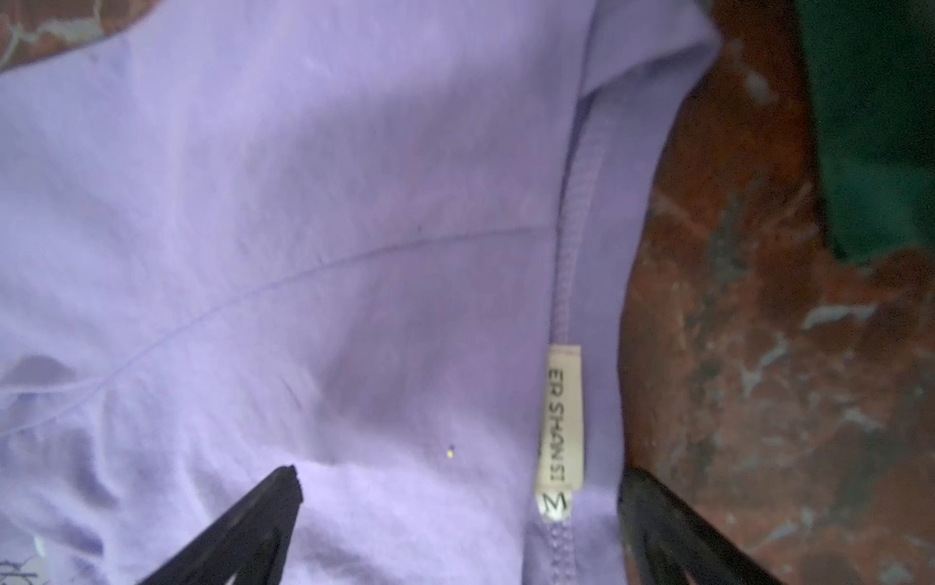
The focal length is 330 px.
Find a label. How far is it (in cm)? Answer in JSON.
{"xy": [560, 478], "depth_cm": 9.5}
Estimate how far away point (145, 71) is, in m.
0.090
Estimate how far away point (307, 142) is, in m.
0.088
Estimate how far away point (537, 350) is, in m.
0.092
